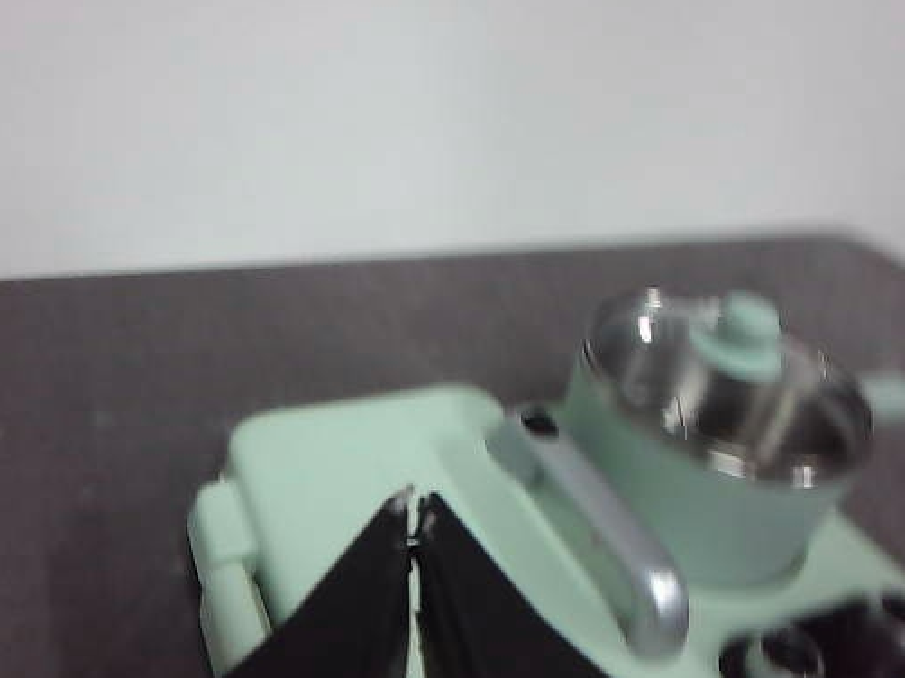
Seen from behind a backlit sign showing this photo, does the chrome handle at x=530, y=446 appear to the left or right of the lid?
Right
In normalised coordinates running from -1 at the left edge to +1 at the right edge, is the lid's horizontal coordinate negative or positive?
Positive
